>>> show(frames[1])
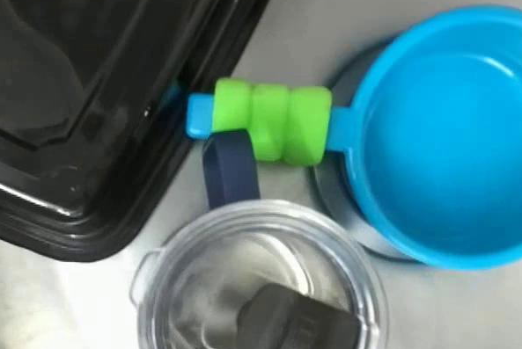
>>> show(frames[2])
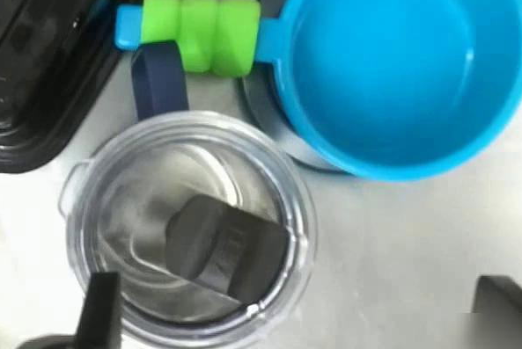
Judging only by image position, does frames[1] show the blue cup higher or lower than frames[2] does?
lower

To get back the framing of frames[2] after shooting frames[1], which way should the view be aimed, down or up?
down

